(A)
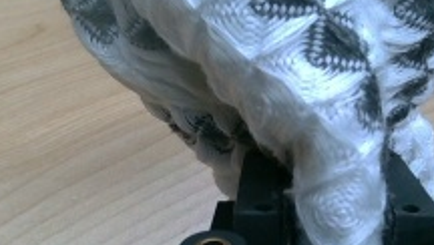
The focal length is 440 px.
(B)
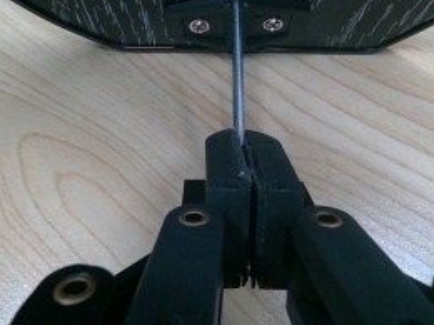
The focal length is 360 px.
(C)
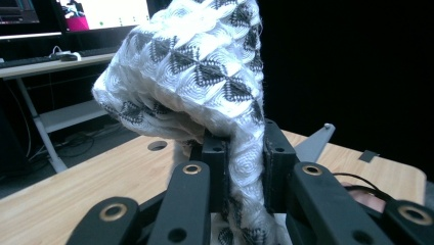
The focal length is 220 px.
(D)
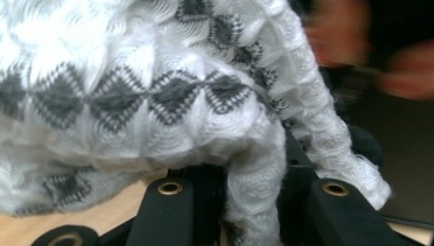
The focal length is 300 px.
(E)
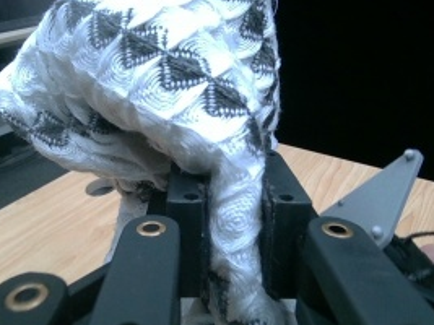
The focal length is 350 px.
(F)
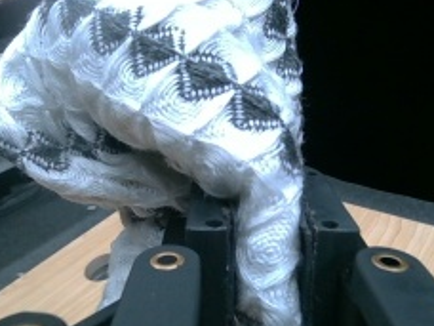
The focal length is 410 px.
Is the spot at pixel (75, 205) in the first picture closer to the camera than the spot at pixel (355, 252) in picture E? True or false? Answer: false
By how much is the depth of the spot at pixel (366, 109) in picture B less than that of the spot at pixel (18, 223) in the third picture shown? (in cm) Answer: 24.0 centimetres
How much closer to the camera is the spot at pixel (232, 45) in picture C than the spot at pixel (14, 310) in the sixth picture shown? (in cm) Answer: 37.6 centimetres
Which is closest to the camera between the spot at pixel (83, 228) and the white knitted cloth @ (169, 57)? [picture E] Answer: the white knitted cloth @ (169, 57)
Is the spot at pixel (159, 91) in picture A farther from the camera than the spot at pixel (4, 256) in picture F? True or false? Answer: false
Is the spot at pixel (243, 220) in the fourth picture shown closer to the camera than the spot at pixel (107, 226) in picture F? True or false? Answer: true
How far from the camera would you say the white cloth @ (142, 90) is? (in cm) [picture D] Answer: 5.9 centimetres
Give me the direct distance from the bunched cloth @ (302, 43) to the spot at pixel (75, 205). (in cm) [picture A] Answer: 12.8 centimetres
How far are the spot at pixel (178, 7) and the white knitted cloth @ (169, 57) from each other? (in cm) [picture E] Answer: 1.3 centimetres
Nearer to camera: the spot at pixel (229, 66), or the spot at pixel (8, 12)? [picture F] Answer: the spot at pixel (229, 66)
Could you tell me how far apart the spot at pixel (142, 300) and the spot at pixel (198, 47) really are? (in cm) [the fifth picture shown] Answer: 5.5 centimetres
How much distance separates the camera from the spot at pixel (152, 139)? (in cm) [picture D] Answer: 6.1 centimetres
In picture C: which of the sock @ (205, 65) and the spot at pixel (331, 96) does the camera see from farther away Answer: the spot at pixel (331, 96)
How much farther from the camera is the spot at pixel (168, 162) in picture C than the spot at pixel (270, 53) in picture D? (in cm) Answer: 42.1 centimetres
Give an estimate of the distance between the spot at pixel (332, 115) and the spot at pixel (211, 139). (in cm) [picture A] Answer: 3.8 centimetres
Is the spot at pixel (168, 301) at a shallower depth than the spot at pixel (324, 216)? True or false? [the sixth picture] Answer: true
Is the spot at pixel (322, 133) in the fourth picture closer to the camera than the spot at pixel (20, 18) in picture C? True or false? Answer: true
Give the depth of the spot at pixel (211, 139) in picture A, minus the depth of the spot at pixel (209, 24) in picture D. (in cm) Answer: 2.8 centimetres
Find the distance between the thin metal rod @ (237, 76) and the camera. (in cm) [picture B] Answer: 9.8 centimetres
